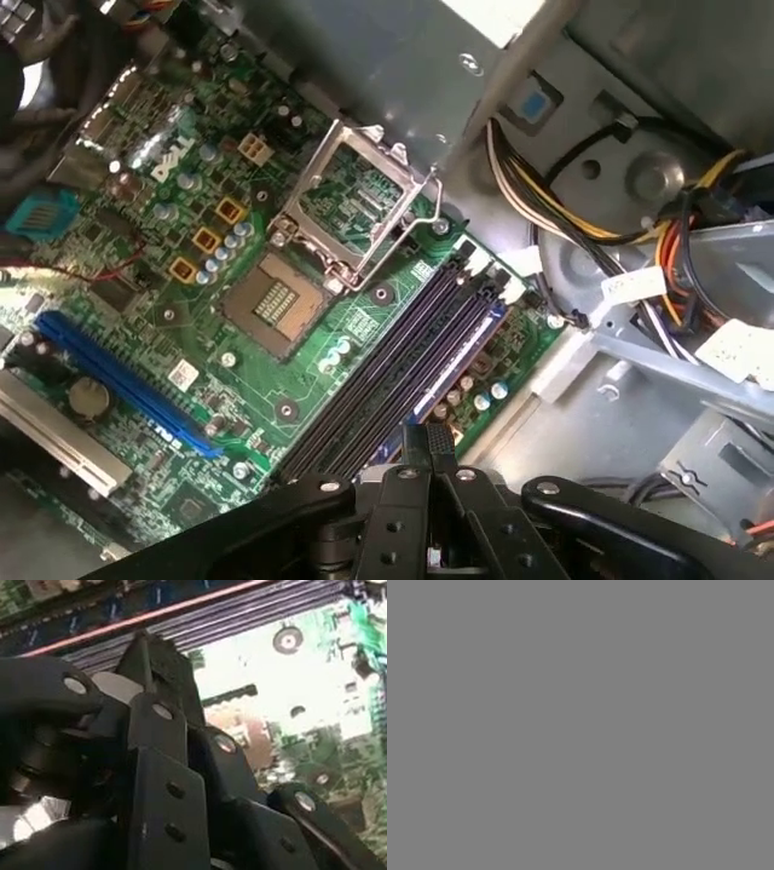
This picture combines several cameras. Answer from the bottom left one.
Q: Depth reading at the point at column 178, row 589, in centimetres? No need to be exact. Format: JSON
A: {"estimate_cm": 19}
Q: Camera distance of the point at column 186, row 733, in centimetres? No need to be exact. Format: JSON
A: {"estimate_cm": 12}
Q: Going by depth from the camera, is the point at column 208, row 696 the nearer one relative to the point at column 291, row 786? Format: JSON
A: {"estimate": false}
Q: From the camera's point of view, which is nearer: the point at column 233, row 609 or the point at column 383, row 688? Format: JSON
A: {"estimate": "point at column 233, row 609"}
